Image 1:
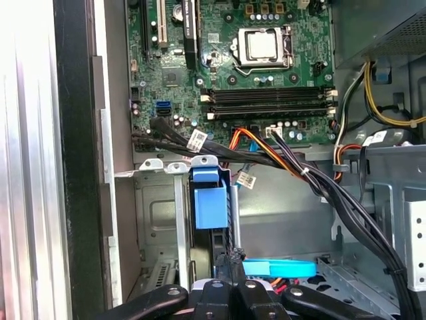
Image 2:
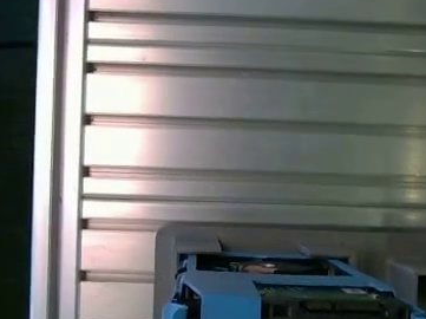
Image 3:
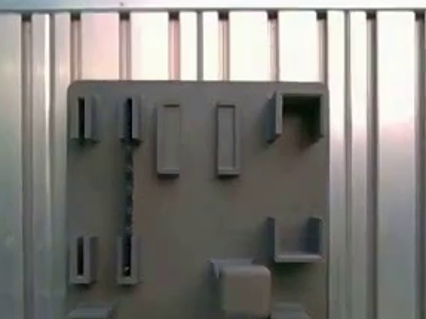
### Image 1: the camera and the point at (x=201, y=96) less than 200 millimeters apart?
No

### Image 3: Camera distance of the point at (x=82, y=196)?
~461 millimeters

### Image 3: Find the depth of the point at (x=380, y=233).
~472 millimeters

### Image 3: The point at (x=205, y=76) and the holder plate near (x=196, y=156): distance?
~66 millimeters

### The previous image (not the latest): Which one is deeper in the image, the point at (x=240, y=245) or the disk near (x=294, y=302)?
The point at (x=240, y=245)

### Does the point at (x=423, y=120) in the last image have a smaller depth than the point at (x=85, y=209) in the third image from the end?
No

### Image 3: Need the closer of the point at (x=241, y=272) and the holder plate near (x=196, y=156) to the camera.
The point at (x=241, y=272)

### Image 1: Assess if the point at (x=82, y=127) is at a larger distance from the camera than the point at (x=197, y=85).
No

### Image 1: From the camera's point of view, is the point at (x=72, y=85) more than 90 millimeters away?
Yes

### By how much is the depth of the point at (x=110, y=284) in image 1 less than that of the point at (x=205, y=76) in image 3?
322 millimeters

